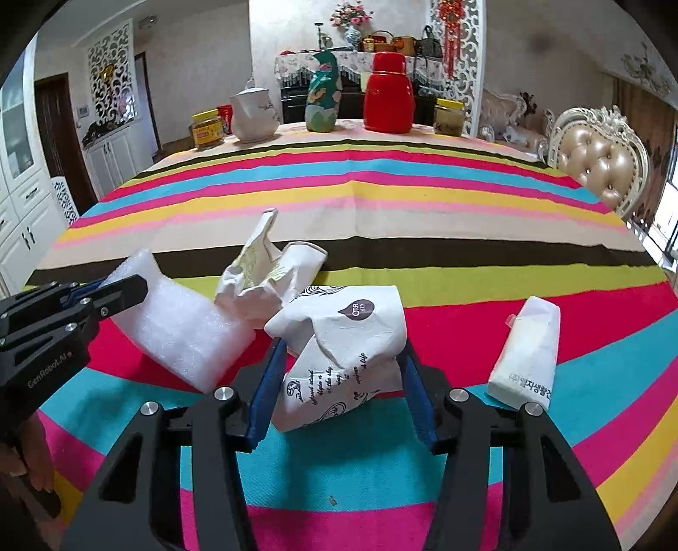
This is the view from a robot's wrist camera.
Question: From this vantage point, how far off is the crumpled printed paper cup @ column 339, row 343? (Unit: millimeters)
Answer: 103 mm

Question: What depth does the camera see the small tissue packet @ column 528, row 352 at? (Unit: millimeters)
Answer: 125 mm

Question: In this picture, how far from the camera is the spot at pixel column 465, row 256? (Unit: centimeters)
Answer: 22.9 cm

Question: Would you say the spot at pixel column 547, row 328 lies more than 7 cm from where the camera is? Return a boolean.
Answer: true

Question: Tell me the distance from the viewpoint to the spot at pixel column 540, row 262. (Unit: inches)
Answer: 8.7 in

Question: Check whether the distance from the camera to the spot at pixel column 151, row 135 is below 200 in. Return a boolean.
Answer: true

